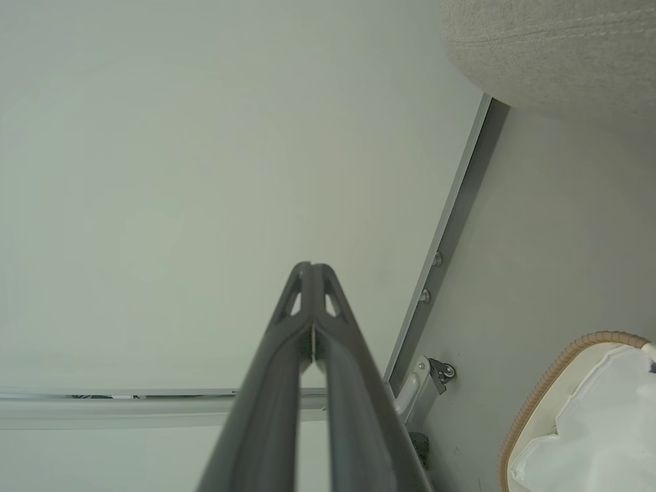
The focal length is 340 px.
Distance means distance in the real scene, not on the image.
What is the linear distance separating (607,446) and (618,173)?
0.345 meters

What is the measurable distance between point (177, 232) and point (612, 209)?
27.69 inches

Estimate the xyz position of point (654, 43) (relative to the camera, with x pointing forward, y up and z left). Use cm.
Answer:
(15.4, 9.3, -15.0)

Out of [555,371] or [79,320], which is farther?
[79,320]

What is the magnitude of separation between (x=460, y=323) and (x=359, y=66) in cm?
57.7

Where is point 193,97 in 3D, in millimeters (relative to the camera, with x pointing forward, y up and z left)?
(537, 247, 224)

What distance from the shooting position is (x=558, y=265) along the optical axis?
55.1 cm

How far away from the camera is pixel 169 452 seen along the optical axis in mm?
664

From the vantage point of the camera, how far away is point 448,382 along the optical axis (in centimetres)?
76.4

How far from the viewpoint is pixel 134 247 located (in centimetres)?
62.9

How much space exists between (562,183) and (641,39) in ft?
1.487

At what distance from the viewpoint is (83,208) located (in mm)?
571

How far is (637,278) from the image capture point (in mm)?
440

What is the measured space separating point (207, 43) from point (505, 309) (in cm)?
69.7

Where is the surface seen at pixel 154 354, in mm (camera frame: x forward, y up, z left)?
(761, -258, 410)

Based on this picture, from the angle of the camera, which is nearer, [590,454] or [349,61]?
[590,454]

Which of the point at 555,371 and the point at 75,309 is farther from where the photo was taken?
the point at 75,309

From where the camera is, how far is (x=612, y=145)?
0.479 m

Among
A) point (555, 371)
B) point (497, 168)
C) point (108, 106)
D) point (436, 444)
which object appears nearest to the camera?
point (555, 371)

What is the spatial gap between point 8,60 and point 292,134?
0.452 m

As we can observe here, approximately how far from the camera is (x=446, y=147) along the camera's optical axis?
66.6cm

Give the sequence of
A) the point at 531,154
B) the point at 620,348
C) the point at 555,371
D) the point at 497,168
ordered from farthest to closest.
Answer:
the point at 497,168 > the point at 531,154 > the point at 555,371 > the point at 620,348

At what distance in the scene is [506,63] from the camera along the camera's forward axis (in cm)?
25.8
